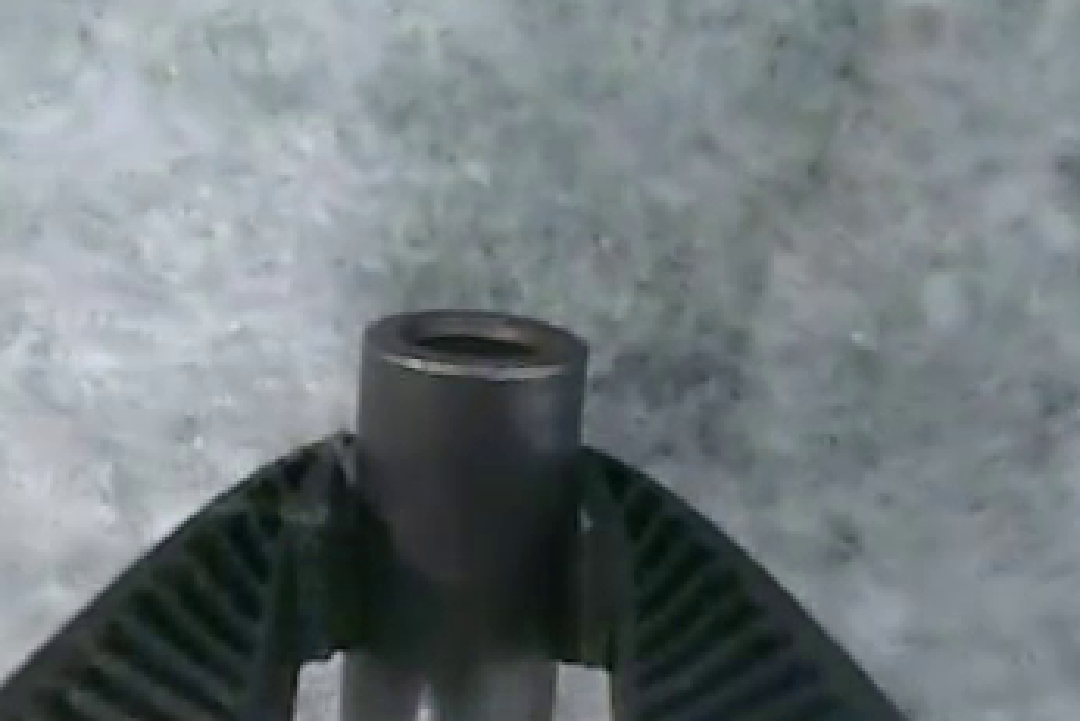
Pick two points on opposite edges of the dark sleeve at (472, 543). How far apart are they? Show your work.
Physical span ≈ 1.8 cm
Endpoints: (357, 539), (579, 548)
Span in the image = sqrt((579 - 357)^2 + (548 - 539)^2) = 222 px
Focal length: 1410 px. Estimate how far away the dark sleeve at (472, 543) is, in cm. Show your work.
Depth = focal length * physical span / span in the image = 1410 * 1.8 / 222 = 11.4 cm
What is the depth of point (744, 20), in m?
0.13
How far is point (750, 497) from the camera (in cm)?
13.4
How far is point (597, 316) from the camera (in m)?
0.13
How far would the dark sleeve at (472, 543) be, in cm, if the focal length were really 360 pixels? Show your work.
Depth = focal length * physical span / span in the image = 360 * 1.8 / 222 = 2.9 cm
